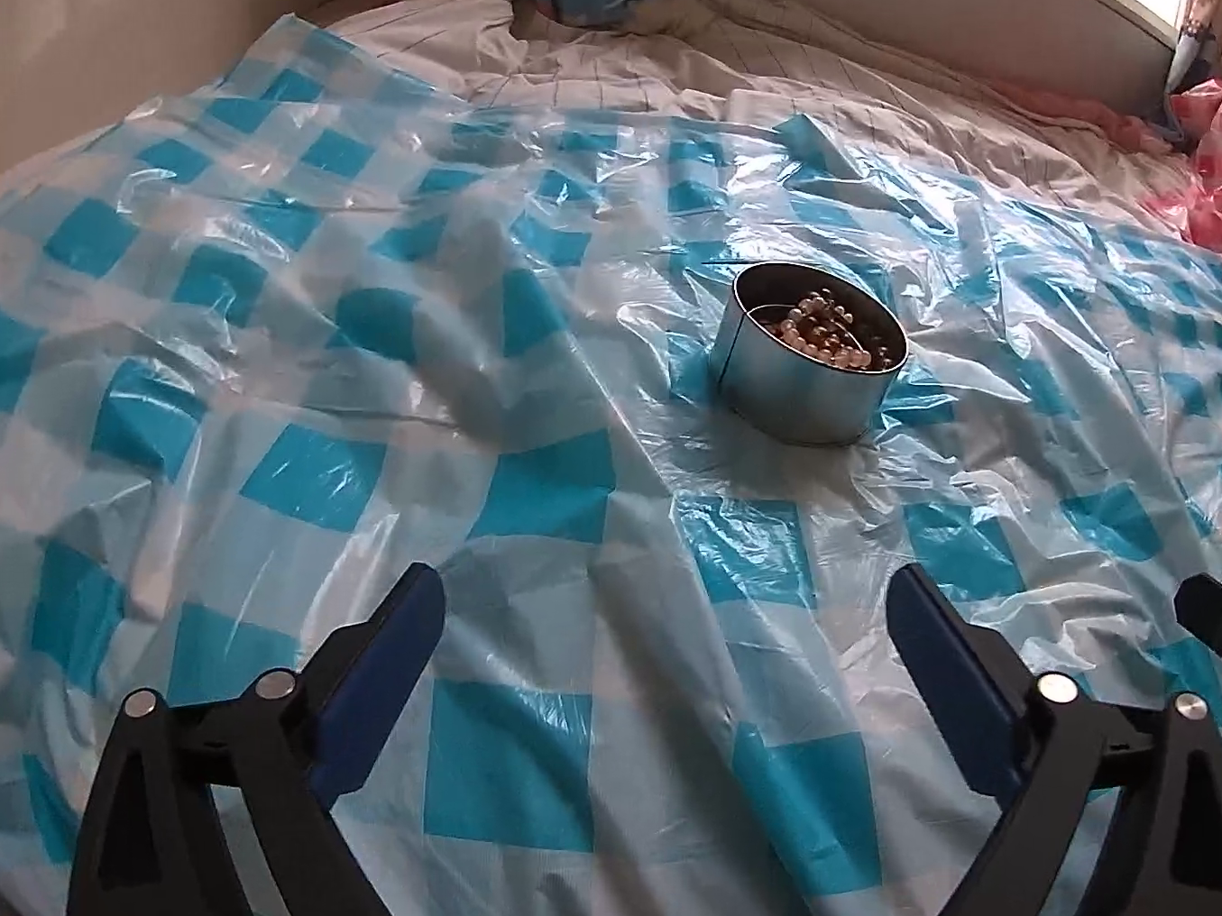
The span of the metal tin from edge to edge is 3.4 in.
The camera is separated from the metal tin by 10.0 in.
